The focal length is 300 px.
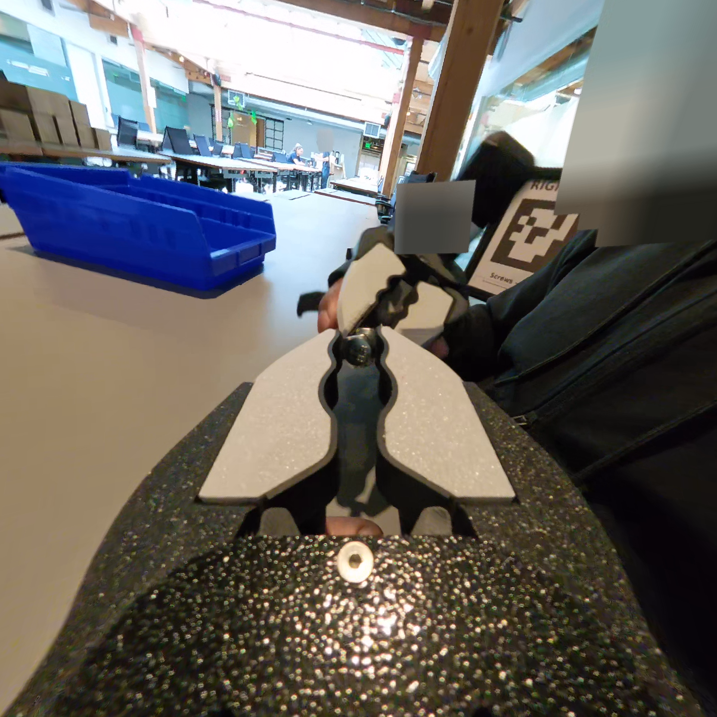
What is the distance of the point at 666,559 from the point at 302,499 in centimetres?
17.4

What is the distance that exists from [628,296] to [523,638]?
0.235 m

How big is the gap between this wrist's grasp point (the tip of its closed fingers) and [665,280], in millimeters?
197

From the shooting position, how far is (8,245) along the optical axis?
425 millimetres

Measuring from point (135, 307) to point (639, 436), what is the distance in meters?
0.456

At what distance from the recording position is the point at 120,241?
15.41 inches

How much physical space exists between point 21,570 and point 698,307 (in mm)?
350

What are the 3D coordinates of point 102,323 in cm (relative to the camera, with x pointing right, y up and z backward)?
(-26.3, 3.6, -30.9)

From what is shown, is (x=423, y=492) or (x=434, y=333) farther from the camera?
(x=434, y=333)

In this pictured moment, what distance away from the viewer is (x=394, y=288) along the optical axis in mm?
225

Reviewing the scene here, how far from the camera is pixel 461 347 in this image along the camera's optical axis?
13.66 inches

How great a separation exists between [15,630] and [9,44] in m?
7.955

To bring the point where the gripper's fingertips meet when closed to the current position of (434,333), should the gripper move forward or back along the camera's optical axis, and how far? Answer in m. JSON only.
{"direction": "forward", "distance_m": 0.034}

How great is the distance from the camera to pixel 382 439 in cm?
7.7

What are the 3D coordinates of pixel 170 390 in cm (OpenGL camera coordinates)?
(-15.5, -2.6, -24.8)

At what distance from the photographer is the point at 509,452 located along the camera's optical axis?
0.074 m

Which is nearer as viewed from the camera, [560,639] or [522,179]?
[560,639]

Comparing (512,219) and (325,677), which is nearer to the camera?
(325,677)

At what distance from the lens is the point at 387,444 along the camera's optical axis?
0.076 metres

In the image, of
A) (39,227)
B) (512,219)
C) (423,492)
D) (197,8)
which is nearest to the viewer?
(423,492)

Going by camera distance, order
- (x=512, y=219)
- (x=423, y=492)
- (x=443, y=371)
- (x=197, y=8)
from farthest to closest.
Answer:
(x=197, y=8) > (x=512, y=219) > (x=443, y=371) > (x=423, y=492)

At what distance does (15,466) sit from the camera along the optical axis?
0.173m

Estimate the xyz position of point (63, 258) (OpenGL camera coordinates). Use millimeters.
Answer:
(-415, 141, -423)

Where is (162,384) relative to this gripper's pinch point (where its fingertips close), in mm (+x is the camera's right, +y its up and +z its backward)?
(-164, -32, -107)

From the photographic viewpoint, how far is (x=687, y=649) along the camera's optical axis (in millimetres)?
127

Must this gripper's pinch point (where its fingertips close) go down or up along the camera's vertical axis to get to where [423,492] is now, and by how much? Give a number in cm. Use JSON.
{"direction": "down", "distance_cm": 3.9}

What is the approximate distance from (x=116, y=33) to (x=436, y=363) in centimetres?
833.3
